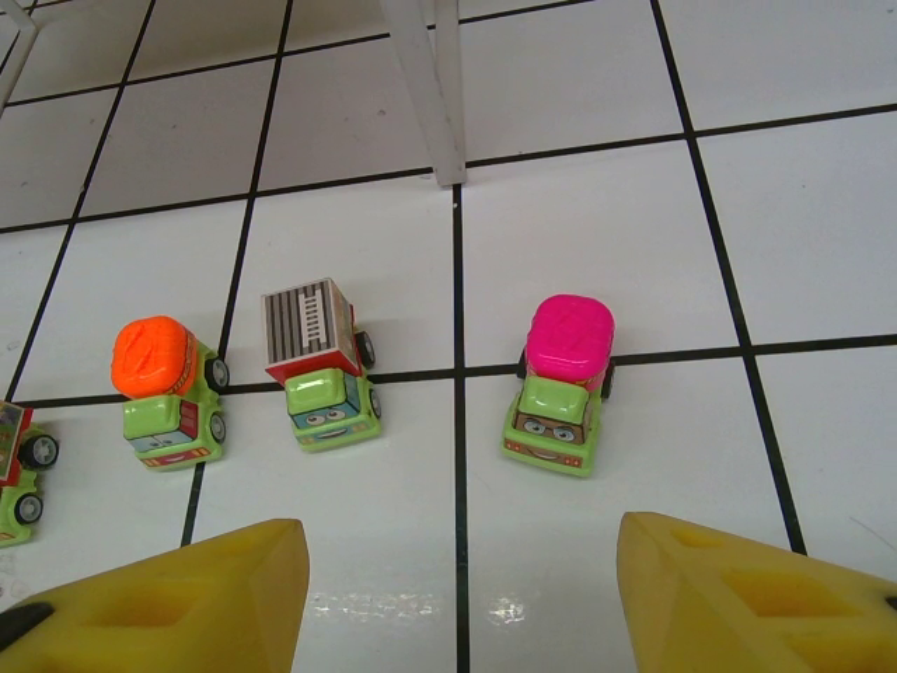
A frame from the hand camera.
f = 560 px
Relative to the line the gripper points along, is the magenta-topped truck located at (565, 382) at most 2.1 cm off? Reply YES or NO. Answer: NO
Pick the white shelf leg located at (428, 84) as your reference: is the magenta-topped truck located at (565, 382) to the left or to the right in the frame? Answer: right
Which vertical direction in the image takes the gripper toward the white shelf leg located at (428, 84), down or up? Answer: up
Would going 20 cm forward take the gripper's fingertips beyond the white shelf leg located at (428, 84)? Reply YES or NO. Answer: YES
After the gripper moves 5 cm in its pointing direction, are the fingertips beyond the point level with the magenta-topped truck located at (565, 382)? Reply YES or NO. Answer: NO
